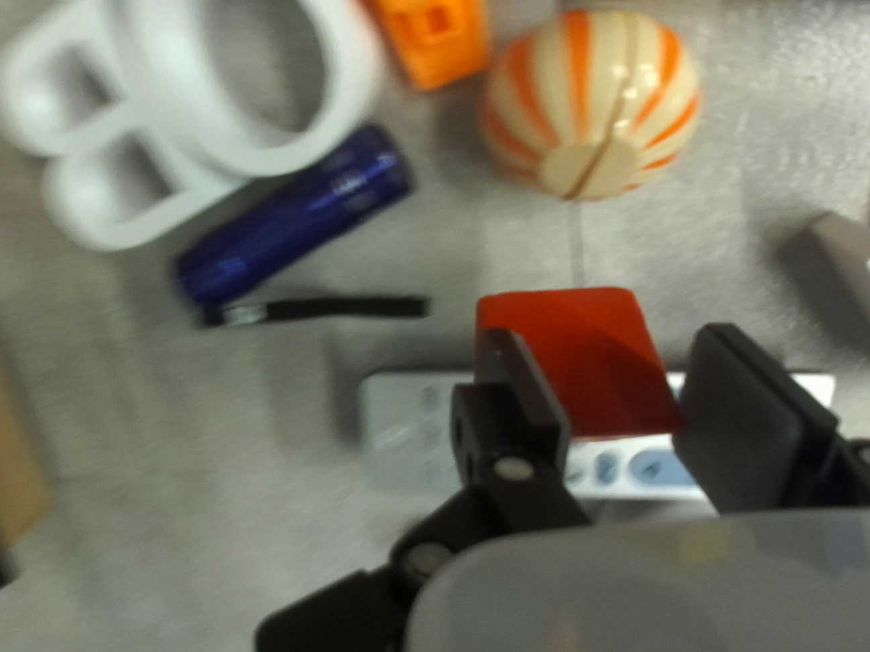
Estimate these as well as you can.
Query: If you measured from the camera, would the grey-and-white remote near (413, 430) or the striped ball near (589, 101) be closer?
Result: striped ball
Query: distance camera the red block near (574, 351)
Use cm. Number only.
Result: 16.6
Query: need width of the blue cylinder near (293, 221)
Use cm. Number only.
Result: 2.1
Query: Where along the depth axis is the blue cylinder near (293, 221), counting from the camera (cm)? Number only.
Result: 21.5
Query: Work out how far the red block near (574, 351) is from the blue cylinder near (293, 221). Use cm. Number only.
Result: 9.3
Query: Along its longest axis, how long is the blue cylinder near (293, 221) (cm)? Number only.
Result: 8.2
